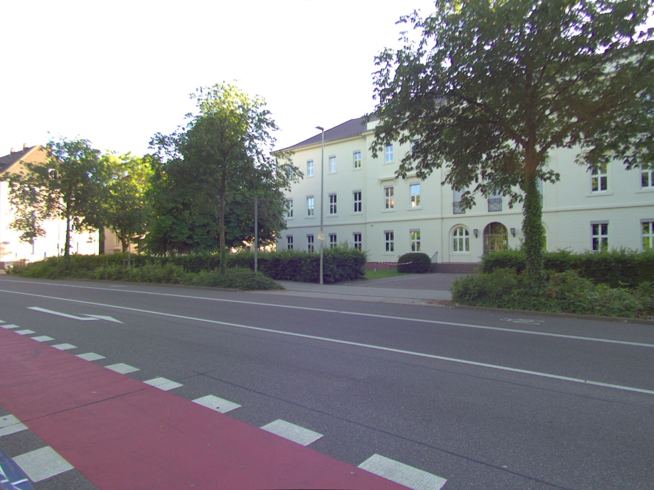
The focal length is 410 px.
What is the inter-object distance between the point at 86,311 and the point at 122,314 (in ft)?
4.71

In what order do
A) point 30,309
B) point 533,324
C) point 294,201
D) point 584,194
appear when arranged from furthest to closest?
point 294,201
point 584,194
point 30,309
point 533,324

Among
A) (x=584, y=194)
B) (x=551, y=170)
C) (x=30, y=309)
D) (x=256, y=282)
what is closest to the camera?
(x=30, y=309)

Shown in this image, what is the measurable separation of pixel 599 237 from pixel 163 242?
106ft

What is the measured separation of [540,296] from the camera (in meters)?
11.6

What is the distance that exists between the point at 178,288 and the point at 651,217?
28.6 metres

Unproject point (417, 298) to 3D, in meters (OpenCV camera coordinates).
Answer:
(3.47, 2.00, 15.89)

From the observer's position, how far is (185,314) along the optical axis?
10.1 metres

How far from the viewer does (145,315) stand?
9.88 meters

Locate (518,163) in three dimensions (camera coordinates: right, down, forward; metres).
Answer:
(6.25, -2.61, 13.62)

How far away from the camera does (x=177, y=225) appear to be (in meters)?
32.5

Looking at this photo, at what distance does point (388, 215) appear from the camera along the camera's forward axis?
37.9 m

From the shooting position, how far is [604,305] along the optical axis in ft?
34.7

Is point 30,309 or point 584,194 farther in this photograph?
point 584,194

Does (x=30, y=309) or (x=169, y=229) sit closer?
(x=30, y=309)

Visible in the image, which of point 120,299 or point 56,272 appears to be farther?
point 56,272

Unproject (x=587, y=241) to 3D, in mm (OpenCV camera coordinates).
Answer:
(17616, -270, 28342)

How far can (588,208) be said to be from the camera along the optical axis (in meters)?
28.3

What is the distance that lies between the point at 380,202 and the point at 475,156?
84.8ft

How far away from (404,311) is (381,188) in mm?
28017

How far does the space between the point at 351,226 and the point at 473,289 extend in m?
28.7

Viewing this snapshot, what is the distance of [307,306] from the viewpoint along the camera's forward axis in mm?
12562

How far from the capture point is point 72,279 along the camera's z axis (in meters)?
27.5
